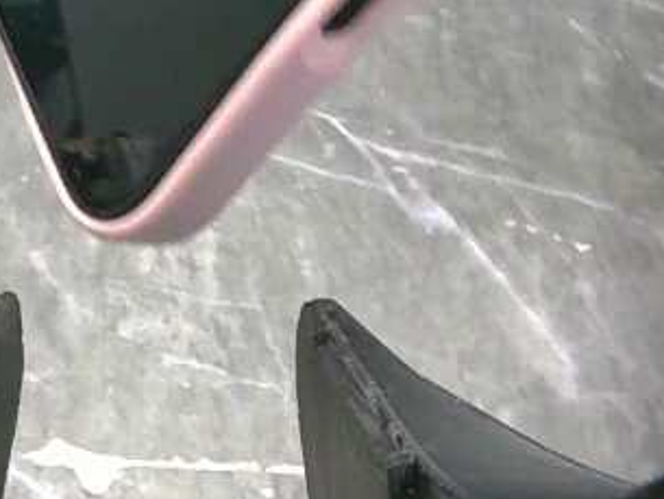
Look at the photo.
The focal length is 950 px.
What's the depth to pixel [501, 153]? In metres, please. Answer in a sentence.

In this image, the depth of pixel [501, 153] is roughly 0.434 m.

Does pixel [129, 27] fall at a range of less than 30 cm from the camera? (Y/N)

Y

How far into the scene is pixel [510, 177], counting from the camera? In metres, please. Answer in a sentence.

The depth of pixel [510, 177] is 0.429 m.

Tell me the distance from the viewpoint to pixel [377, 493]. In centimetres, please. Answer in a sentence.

Looking through the camera, pixel [377, 493] is about 8.5 cm away.

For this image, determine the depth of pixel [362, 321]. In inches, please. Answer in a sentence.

Pixel [362, 321] appears at a camera distance of 15.4 in.

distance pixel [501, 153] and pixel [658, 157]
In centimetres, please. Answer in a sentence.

Pixel [501, 153] and pixel [658, 157] are 6.9 cm apart.

